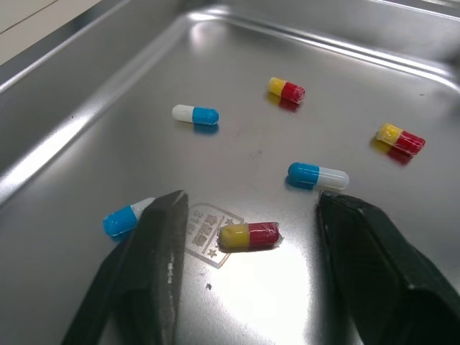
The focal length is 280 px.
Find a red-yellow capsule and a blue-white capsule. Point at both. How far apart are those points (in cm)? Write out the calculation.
Red-yellow capsule: pixel (253, 235), depth ≈ 9.2 cm
Blue-white capsule: pixel (197, 115), depth ≈ 12.1 cm
Difference across the image ≈ 5.0 cm
Depth difference = 12.1 − 9.2 = 2.9 cm
Straight-line distance = √(difference across the image² + depth difference²) = √(5.0² + 2.9²) = 5.8 cm
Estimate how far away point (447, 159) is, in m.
0.117
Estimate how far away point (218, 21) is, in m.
0.171
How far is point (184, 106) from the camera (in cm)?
12.4
